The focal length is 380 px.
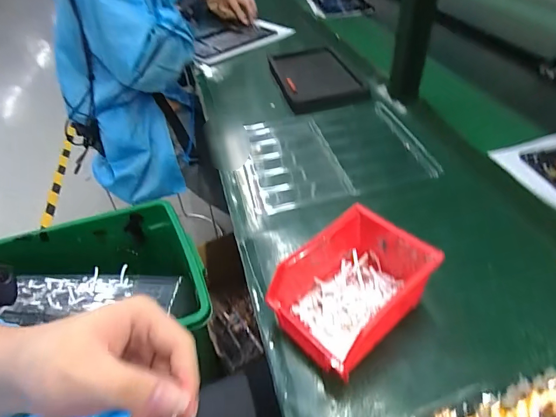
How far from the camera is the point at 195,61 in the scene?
3.299ft

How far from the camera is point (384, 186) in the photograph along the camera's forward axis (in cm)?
55.1

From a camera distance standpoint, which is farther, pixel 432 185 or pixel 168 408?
pixel 432 185

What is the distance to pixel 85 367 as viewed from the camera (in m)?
0.21

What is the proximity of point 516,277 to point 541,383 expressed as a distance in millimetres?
128

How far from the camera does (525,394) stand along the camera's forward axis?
1.060ft

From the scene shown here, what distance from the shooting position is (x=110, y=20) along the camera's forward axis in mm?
936

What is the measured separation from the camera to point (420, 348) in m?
0.37

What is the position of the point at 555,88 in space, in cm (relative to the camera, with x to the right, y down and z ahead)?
(59.1, -25.6, 81.3)

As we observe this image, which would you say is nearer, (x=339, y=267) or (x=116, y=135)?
(x=339, y=267)

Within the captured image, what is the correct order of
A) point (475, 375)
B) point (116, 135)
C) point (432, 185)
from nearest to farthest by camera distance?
point (475, 375), point (432, 185), point (116, 135)

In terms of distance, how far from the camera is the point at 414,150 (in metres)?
0.60

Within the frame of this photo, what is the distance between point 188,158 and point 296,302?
0.75 m

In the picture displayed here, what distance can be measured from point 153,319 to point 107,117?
967 millimetres

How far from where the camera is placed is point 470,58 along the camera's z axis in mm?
1046

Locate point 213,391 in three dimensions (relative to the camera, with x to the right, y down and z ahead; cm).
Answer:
(-8.7, 24.8, 51.7)

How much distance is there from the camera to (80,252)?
813 mm

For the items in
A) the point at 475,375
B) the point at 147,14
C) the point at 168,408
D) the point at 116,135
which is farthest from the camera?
the point at 116,135

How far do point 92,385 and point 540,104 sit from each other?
974 mm

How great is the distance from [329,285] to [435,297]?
114 millimetres

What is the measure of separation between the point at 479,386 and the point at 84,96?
107.9 cm

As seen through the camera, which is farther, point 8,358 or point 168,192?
point 168,192

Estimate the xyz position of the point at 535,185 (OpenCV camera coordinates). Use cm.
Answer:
(36.7, -3.3, 54.5)
